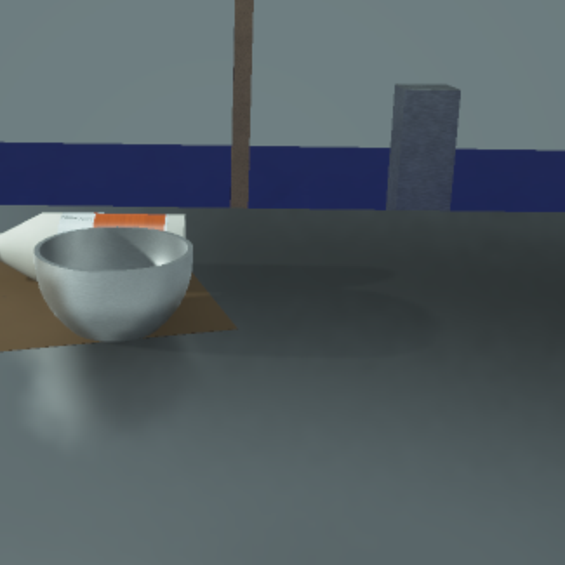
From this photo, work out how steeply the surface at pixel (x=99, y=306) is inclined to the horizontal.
about 75°
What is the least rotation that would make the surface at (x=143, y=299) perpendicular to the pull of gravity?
about 78°
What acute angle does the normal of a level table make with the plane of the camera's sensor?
about 19°
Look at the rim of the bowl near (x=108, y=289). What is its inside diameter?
about 11.7cm
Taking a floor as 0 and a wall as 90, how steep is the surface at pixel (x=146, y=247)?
about 84°
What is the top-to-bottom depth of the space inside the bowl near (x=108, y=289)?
about 6.0cm
